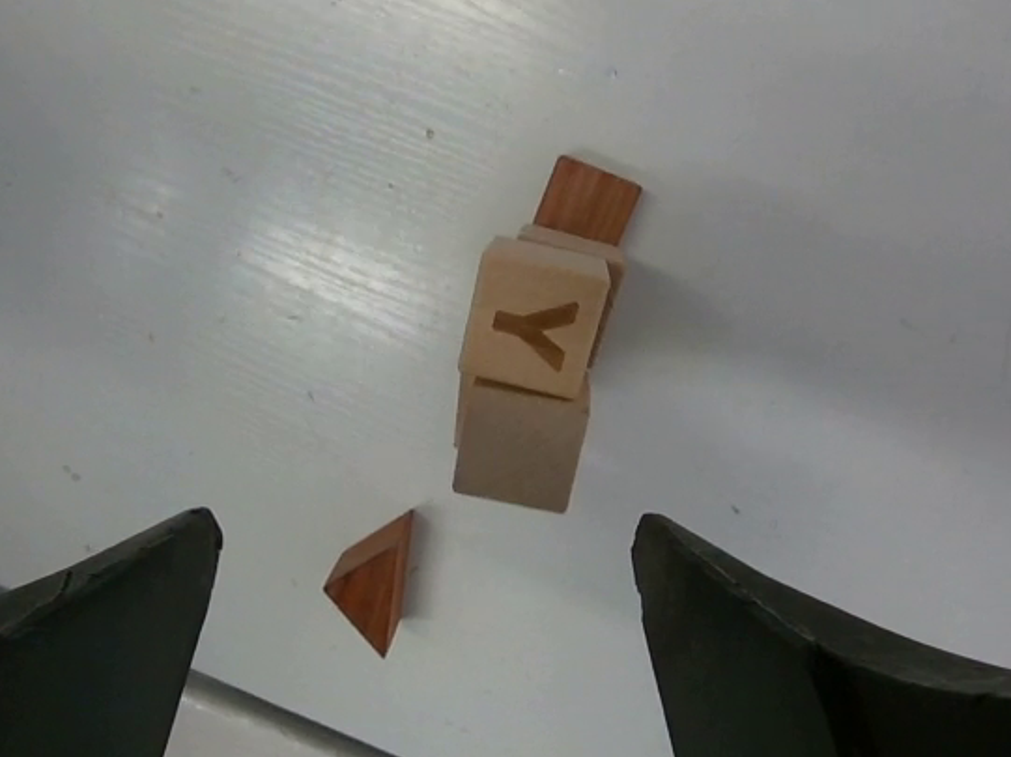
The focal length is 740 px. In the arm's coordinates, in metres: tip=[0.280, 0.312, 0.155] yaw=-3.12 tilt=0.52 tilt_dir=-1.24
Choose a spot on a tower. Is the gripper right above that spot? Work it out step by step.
Tower: at (526, 397)
Going straight down, the gripper lands at: (457, 451)
Gap right in the image ≈ 0.017 m
Gap up in the image ≈ 0.015 m
Image right, in the arm's axes = (cos(yaw), sin(yaw)) = (cos(-3.12), sin(-3.12)) = (-1.000, -0.022)
Image up, in the arm's axes = (-sin(yaw), cos(yaw)) = (0.022, -1.000)
Move = gap right × image right + gap up × image up = 0.017 × (-1.000, -0.022) + 0.015 × (0.022, -1.000) = (-0.017, -0.015) m
Target = tip + move = (0.280, 0.312) + (-0.017, -0.015) = (0.263, 0.297) m
Length of the move = √((-0.017)² + (-0.015)²) = 0.023 m
Lined up (within 0.02 m)? 0.023 ≥ 0.02, so no
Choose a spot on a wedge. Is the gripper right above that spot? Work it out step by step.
Wedge: at (376, 580)
Going straight down, the gripper lands at: (457, 451)
Gap right in the image ≈ -0.047 m
Gap up in the image ≈ -0.092 m
Image right, in the arm's axes = (cos(yaw), sin(yaw)) = (cos(-3.12), sin(-3.12)) = (-1.000, -0.022)
Image up, in the arm's axes = (-sin(yaw), cos(yaw)) = (0.022, -1.000)
Move = gap right × image right + gap up × image up = -0.047 × (-1.000, -0.022) + (-0.092) × (0.022, -1.000) = (0.045, 0.093) m
Target = tip + move = (0.280, 0.312) + (0.045, 0.093) = (0.325, 0.405) m
Length of the move = √(0.045² + 0.093²) = 0.103 m
Lined up (within 0.02 m)? 0.103 ≥ 0.02, so no
